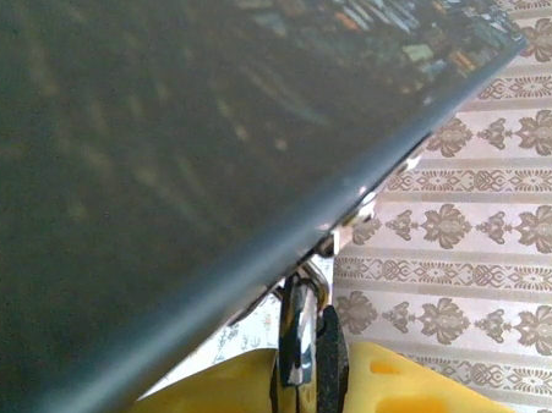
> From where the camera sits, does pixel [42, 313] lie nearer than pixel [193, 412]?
Yes.
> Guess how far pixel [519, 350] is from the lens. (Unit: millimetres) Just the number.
656
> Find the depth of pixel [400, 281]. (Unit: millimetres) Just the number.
732
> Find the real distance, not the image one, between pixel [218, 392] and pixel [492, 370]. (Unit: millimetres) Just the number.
704
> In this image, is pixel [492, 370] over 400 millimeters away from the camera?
Yes.
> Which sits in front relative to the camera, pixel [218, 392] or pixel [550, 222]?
pixel [218, 392]
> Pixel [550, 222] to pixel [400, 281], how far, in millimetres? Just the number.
230
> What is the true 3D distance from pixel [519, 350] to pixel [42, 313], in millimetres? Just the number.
738
